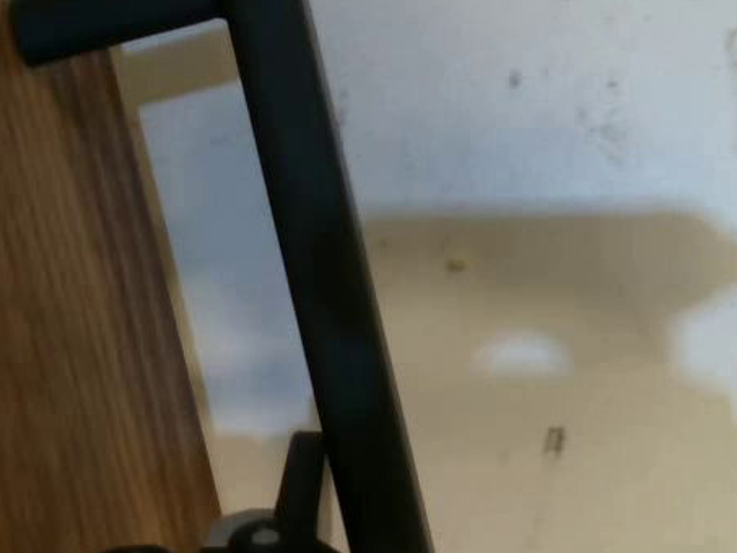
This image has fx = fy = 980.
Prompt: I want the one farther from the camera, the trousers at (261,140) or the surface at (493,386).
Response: not found

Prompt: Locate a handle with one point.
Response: (319,254)

